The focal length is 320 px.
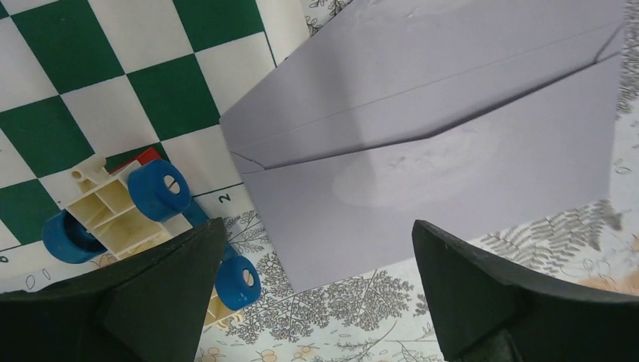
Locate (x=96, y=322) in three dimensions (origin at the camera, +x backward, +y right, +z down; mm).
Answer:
(-66, -46, 28)

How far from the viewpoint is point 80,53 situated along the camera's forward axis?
15.7 centimetres

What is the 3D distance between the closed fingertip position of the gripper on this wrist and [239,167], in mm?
63

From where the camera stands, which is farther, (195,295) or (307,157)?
(307,157)

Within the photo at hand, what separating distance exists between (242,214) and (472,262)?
0.14 meters

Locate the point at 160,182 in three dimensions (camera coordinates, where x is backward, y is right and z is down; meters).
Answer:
(-0.140, -0.070, -0.001)

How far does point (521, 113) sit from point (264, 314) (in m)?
0.21

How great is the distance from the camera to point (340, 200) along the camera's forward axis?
0.654 feet

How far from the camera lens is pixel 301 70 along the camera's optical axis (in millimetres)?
166

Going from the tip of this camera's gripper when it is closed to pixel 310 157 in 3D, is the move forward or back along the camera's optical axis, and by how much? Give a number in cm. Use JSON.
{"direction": "forward", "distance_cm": 3.7}

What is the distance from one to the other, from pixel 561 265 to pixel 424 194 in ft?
0.42

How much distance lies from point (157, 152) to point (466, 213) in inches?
7.54

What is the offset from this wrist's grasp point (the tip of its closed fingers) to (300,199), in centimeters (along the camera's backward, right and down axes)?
(-4.7, -1.0, -1.0)

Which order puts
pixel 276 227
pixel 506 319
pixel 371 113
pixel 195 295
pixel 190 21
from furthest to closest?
pixel 276 227
pixel 371 113
pixel 190 21
pixel 195 295
pixel 506 319

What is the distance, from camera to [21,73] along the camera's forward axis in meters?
0.16

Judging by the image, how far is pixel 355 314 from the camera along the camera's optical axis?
0.794 ft

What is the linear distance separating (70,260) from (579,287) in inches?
7.47

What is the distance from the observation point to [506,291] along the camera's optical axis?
74 millimetres

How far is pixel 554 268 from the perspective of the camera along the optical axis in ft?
0.77

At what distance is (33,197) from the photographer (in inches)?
7.31

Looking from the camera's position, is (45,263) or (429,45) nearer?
(429,45)

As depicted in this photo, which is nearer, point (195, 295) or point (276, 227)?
point (195, 295)

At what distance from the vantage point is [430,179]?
19.8cm

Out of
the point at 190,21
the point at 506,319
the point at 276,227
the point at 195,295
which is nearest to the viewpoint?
the point at 506,319

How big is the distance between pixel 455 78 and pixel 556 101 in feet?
0.21

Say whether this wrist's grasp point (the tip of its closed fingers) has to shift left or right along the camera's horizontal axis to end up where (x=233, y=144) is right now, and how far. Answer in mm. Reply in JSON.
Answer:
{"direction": "left", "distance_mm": 46}

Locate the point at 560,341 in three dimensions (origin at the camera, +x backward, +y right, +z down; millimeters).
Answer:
(-58, 43, 28)
